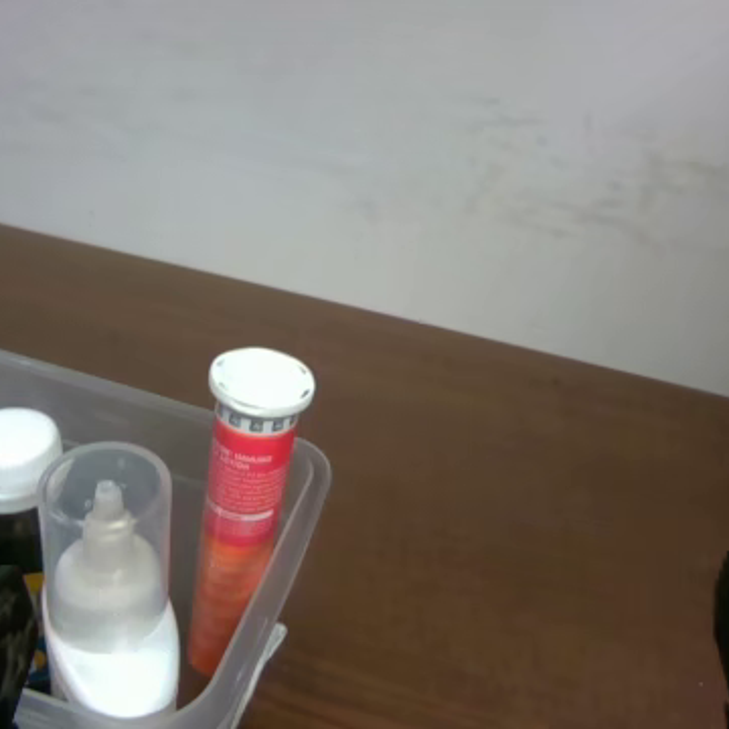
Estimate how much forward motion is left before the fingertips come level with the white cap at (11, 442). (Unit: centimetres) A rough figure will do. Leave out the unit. 11
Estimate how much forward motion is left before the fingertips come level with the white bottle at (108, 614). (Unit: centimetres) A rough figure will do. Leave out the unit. 5
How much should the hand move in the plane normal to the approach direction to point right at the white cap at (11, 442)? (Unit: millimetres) left 107; down 38
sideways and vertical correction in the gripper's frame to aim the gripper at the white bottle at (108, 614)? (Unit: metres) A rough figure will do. left 0.06; down 0.05
